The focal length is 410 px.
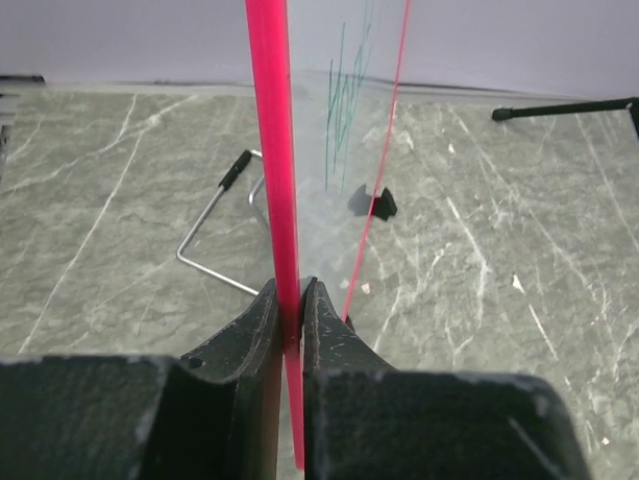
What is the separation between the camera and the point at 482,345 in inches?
15.63

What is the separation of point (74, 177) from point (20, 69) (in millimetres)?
166

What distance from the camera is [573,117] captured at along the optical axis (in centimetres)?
65.4

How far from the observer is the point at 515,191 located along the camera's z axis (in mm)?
527

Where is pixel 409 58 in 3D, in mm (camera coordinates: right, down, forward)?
(127, -257, 581)

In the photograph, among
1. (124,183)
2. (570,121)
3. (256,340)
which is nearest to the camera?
(256,340)

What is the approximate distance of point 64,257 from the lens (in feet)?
1.138

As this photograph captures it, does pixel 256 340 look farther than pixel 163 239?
No

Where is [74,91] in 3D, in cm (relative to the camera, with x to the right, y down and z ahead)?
(-27.7, -16.8, 45.3)

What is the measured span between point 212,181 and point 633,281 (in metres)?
0.506

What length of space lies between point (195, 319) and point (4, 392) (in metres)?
0.327

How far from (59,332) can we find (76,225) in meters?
0.100

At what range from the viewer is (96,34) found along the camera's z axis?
17.01 inches

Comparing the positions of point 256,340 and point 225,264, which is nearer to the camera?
point 256,340

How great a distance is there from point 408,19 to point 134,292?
0.462 meters

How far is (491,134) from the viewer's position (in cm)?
57.9

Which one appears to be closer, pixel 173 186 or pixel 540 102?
pixel 173 186

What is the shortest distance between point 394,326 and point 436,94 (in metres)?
0.386

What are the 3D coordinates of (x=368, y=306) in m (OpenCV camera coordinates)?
(0.047, 0.063, 0.391)

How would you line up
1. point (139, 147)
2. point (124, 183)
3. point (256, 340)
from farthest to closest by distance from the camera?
point (139, 147) → point (124, 183) → point (256, 340)

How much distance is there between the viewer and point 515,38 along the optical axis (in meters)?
0.586

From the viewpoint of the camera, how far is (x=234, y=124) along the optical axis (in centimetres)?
47.5

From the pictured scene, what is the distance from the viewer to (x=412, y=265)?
1.402ft
